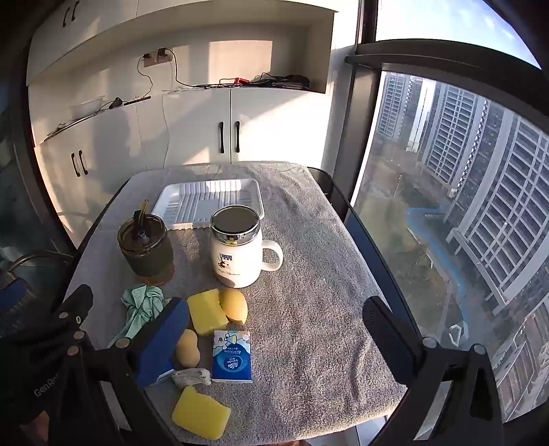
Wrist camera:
If pixels are streamed from the bottom row upward, does the white mug arrive after the yellow sponge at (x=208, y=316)?
1. no
2. yes
-> 2
If pixel rows were numbered from the bottom of the photo upward, which of the white mug or the yellow sponge would sit on a lower-numbered row?
1. the yellow sponge
2. the white mug
-> 1
